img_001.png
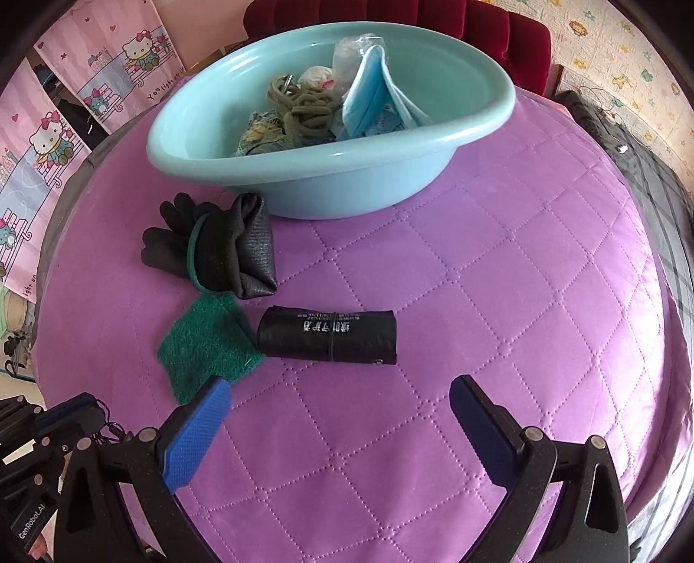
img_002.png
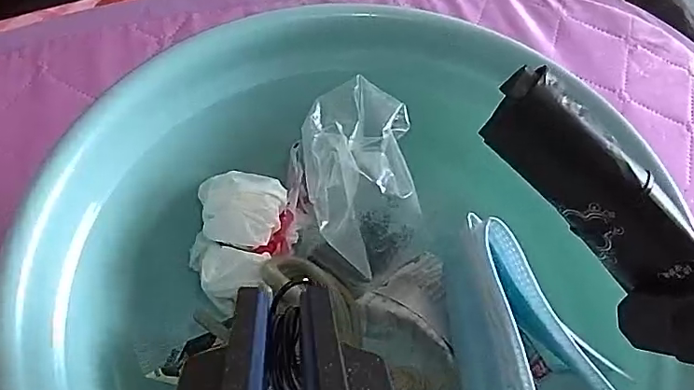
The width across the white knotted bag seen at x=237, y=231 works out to 0.032 m.
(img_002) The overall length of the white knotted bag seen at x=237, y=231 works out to 0.062 m.
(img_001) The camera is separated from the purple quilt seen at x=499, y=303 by 0.152 m.
